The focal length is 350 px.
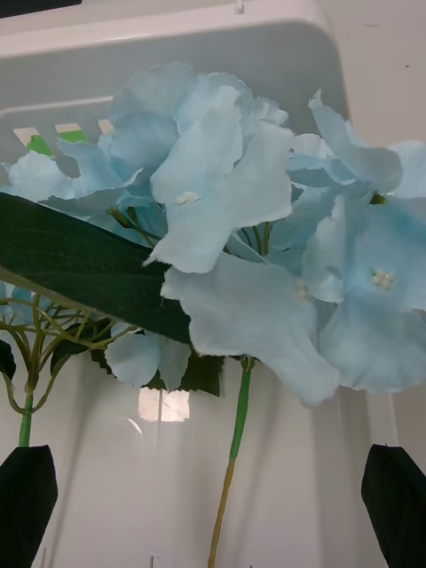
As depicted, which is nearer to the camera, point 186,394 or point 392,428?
point 392,428

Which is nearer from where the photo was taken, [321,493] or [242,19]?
[242,19]

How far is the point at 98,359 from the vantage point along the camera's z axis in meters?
0.214

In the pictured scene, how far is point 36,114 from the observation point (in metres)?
0.172

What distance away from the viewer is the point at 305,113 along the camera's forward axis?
174 mm

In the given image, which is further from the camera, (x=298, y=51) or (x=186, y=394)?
(x=186, y=394)

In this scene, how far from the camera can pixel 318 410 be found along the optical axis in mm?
196

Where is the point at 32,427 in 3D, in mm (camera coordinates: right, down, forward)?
(-108, 87, 208)

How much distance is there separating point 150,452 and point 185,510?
0.035m

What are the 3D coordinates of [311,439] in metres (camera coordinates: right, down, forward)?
(0.055, 0.086, 0.192)

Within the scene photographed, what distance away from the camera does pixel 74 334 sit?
0.613ft

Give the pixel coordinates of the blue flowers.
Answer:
[257, 232]

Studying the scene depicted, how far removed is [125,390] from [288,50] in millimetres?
196

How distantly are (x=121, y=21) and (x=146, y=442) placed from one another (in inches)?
8.31

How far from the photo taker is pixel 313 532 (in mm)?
178

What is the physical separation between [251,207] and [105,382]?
171 millimetres

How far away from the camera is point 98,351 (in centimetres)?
21.4

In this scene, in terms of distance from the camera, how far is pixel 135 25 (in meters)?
0.148
